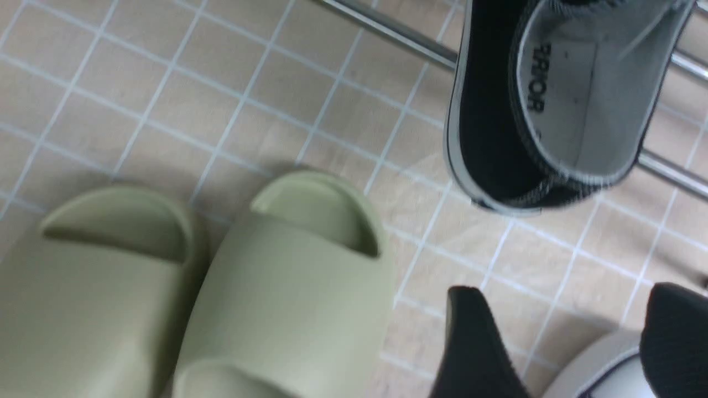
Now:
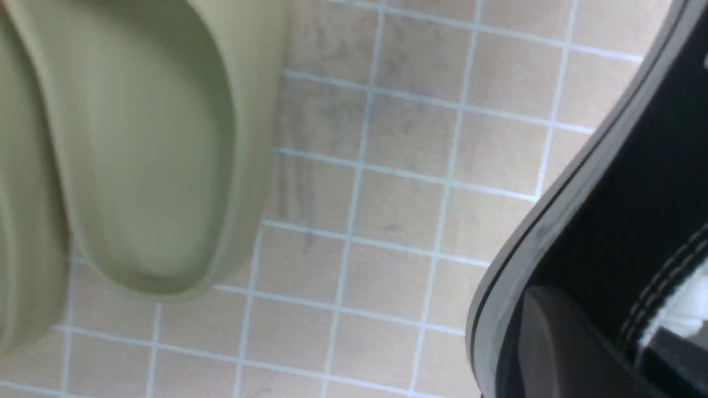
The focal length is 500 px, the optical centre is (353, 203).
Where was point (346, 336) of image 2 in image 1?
out of view
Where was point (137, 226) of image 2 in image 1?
out of view
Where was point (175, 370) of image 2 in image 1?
out of view
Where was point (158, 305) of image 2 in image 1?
out of view
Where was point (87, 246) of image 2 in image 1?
out of view
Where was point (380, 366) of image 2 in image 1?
out of view
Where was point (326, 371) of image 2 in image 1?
out of view
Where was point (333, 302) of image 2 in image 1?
out of view
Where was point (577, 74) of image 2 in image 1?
out of view
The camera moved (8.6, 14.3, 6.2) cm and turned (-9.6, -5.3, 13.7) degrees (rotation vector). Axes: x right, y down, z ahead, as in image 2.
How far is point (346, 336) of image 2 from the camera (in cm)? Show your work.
Same point in image 1: out of view, so can't triangulate
Depth ≈ 28.2 cm
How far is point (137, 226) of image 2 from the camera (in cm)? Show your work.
Same point in image 1: out of view, so can't triangulate
Depth ≈ 25.6 cm
